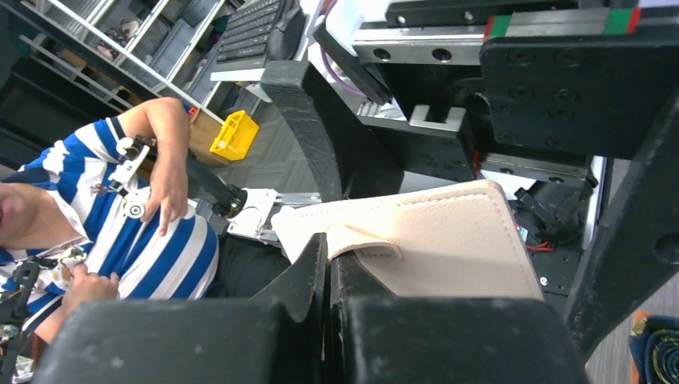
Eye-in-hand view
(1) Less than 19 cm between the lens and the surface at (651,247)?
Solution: yes
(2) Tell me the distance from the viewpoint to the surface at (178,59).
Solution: 338 cm
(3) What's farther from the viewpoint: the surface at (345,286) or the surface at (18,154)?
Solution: the surface at (18,154)
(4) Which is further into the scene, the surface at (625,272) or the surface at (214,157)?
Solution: the surface at (214,157)
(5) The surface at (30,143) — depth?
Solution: 324 cm
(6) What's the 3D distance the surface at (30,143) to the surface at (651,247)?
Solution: 437 cm
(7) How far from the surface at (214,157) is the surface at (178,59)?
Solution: 100 cm
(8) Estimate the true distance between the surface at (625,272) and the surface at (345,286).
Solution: 8 cm
